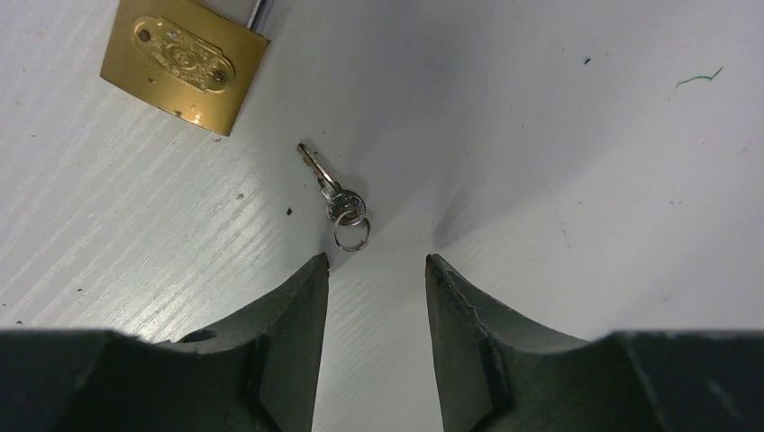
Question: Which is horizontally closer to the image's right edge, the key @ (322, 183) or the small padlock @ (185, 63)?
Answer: the key

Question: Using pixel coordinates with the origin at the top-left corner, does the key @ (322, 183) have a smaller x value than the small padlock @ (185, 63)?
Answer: no

